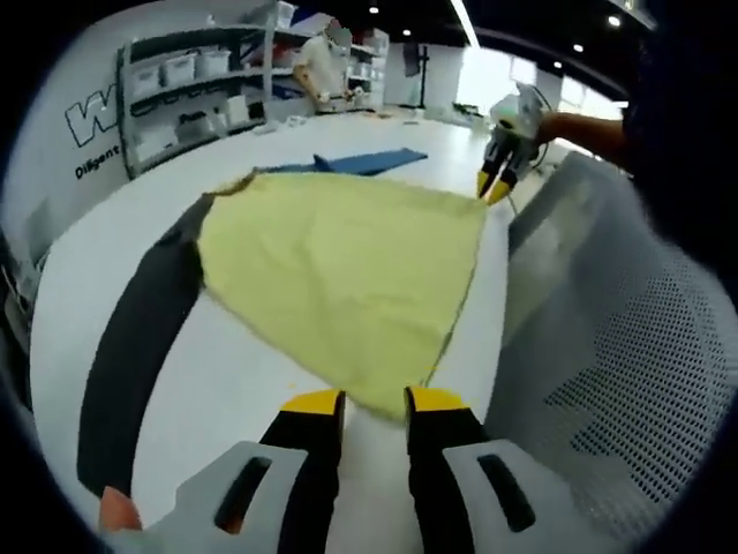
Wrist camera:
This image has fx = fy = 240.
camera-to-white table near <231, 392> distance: 13cm.
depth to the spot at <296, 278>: 22cm.
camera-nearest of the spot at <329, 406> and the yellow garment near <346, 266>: The spot at <329, 406>.
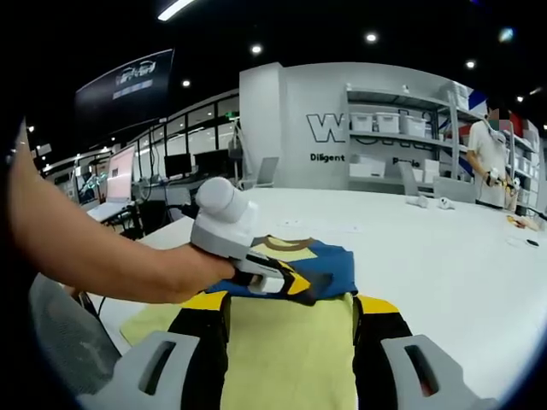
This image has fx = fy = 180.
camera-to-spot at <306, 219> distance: 65cm.
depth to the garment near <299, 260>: 39cm.
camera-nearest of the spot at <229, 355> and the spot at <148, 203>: The spot at <229, 355>.
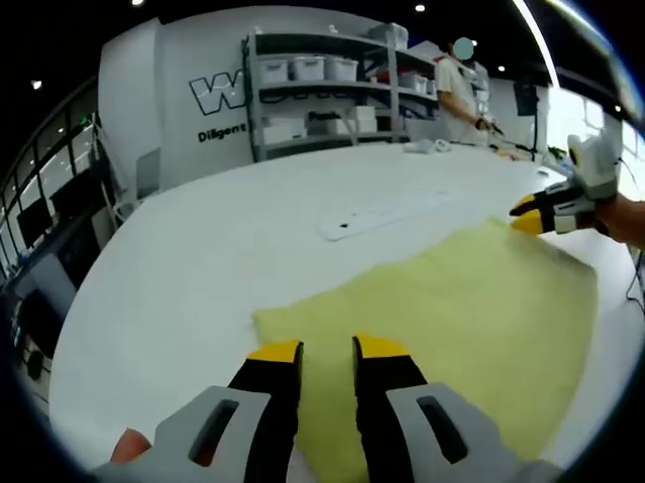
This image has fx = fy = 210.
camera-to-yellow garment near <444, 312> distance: 14cm.
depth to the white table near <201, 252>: 25cm.
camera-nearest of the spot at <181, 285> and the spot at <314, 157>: The spot at <181, 285>.
